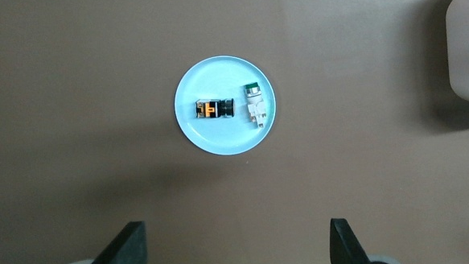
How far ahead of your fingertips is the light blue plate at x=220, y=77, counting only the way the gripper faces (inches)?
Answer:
Something like 17 in.
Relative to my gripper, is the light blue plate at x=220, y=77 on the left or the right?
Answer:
I'm going with left.
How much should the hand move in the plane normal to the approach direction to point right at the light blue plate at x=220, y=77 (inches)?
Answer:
The gripper should go 2 in left and 3 in up.
